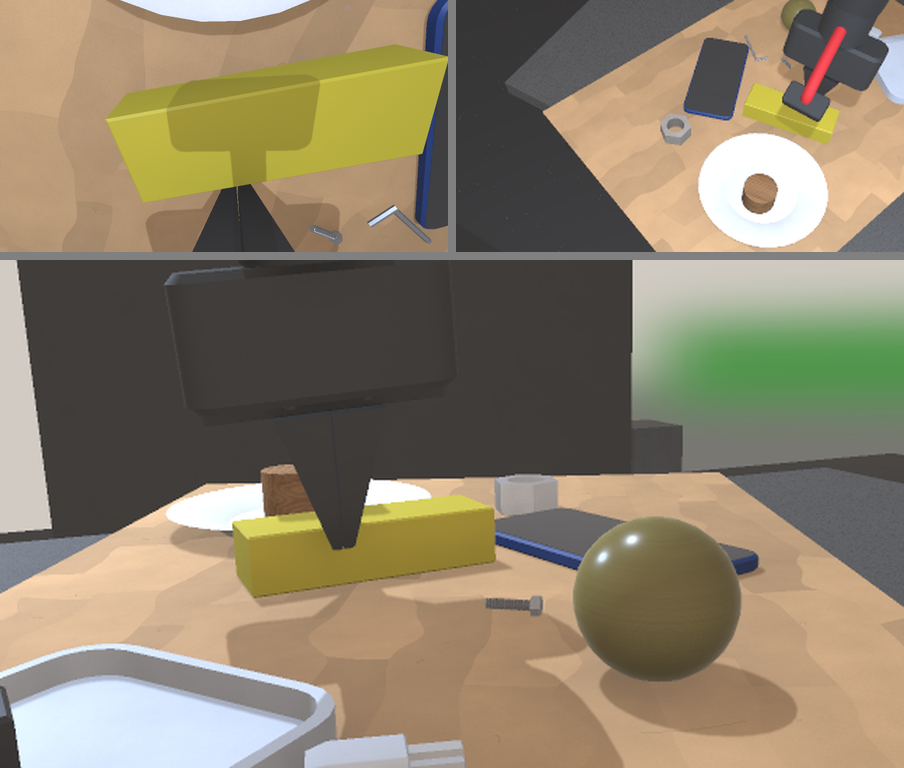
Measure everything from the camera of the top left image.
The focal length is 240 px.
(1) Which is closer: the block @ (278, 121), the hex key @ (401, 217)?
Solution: The block.
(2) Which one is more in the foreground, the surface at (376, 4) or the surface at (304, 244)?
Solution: The surface at (376, 4).
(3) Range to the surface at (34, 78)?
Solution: Approx. 10.8 cm.
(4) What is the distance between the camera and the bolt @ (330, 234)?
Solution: Approx. 16.5 cm.
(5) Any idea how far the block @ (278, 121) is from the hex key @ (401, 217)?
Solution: Approx. 14.0 cm.
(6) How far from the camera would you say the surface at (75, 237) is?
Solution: Approx. 15.7 cm.
